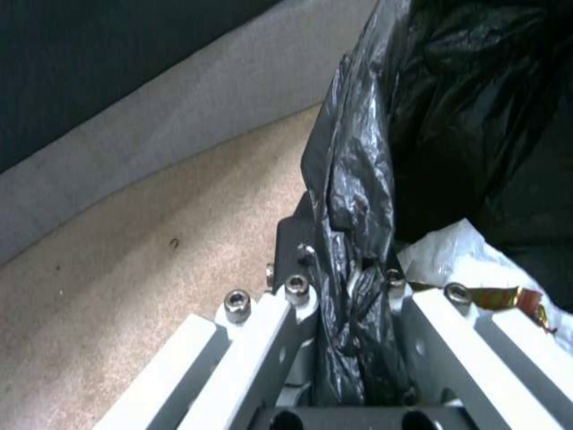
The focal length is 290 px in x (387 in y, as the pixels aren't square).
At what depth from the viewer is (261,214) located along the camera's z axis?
1.596 ft

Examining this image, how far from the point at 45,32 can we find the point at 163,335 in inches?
11.82

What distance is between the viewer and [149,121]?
1.546 feet

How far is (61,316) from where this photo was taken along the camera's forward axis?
43.8 cm

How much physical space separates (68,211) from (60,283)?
0.097m

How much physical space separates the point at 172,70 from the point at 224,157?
0.156 metres

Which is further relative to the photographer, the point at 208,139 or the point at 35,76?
the point at 208,139

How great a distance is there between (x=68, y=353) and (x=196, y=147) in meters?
0.319

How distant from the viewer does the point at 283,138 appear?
0.561m

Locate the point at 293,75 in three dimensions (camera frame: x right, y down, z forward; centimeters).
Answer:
(1.5, -19.5, 52.9)

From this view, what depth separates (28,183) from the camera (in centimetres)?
42.9

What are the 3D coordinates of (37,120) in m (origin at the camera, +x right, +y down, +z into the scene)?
(-0.281, -0.082, 0.320)

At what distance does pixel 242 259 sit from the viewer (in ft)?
1.491

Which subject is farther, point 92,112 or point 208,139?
point 208,139

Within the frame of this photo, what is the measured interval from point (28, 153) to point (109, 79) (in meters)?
0.114

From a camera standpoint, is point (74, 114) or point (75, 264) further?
point (75, 264)

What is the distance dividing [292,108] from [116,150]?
12.73 inches

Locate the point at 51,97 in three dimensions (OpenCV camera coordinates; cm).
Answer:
(-26.1, -10.0, 31.5)

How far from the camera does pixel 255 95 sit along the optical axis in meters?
0.527

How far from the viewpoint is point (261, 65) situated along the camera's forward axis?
49.1cm

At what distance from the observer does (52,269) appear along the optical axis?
474 millimetres
